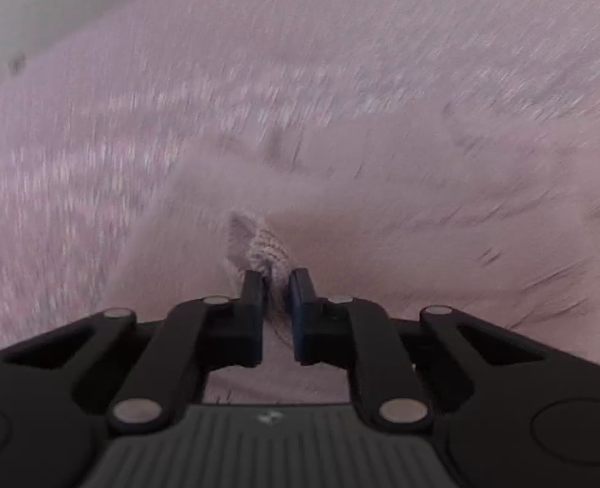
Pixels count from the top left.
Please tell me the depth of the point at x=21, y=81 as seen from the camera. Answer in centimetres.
69.0
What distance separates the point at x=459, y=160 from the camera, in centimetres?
27.3
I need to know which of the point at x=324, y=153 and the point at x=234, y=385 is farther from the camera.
point at x=324, y=153
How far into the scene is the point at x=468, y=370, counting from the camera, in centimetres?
6.9
